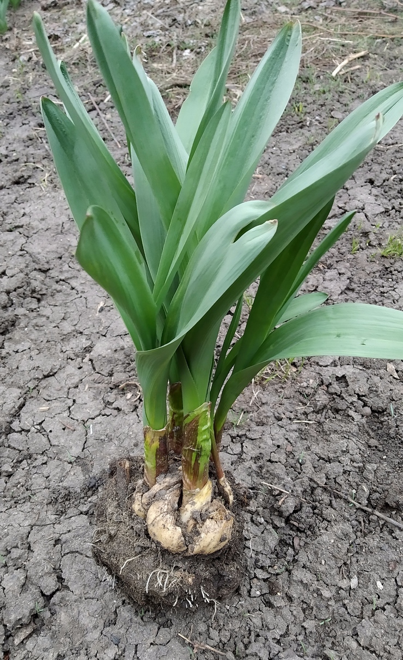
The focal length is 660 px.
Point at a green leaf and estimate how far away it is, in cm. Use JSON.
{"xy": [89, 130], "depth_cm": 61.5}
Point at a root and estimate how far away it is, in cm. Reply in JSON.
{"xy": [183, 520], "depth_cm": 73.9}
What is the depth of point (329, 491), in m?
0.91
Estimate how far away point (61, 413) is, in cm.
101.4
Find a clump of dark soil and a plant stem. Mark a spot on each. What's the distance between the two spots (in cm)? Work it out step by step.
Clump of dark soil: at (155, 561), depth: about 76.1 cm
Plant stem: at (196, 448), depth: about 69.9 cm
Gap in the image plane: about 15.1 cm
Depth gap = 76.1 - 69.9 = 6.2 cm
Straight-line distance = sqrt(gap in the image plane^2 + depth gap^2) = sqrt(15.1^2 + 6.2^2) = 16.3 cm
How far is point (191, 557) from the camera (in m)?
0.76
